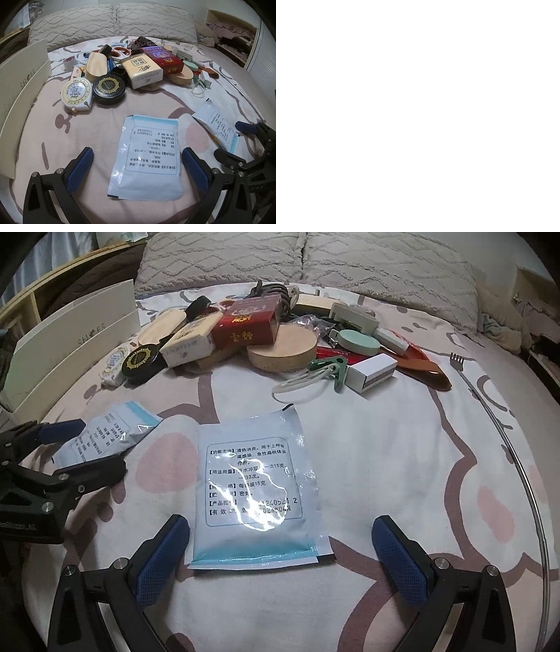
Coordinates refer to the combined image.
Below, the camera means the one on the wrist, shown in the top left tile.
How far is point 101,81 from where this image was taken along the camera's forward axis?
0.143m

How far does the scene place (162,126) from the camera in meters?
0.120

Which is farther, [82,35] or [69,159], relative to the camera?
[82,35]

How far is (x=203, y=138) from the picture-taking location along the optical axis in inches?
4.76

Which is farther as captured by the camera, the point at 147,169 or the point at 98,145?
the point at 98,145

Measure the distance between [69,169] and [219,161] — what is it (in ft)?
0.542

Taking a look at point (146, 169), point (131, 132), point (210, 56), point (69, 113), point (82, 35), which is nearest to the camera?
point (146, 169)

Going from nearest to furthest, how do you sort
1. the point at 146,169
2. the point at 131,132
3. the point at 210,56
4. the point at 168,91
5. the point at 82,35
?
the point at 146,169
the point at 131,132
the point at 168,91
the point at 82,35
the point at 210,56

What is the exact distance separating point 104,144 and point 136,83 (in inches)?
3.94

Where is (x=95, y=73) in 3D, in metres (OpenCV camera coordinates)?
(-0.070, -0.076, 0.156)

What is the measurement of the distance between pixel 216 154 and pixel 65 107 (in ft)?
0.747

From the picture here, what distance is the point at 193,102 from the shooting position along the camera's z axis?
0.537ft

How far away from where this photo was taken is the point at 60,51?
0.970ft

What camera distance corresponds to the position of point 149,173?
86 mm

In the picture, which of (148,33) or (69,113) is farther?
(148,33)

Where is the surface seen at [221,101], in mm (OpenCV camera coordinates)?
(193, -41, 183)

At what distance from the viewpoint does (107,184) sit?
8.5cm

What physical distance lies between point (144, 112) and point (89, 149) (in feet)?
0.276

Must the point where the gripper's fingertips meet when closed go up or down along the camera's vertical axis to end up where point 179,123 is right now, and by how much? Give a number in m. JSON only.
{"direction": "up", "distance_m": 0.028}

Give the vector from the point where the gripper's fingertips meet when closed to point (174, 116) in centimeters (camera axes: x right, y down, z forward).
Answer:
(5.0, -3.7, 0.8)

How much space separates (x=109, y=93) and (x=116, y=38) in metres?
0.367

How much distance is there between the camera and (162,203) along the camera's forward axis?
2.95 inches

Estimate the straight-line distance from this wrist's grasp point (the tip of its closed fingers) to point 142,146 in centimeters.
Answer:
3.2

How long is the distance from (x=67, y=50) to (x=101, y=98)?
1.281ft

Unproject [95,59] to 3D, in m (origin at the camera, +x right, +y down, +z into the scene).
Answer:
(-0.081, -0.116, 0.173)

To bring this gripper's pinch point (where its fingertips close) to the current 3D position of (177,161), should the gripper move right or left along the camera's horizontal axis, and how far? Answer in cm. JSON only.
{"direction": "right", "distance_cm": 4.0}

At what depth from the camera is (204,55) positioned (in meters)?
0.382
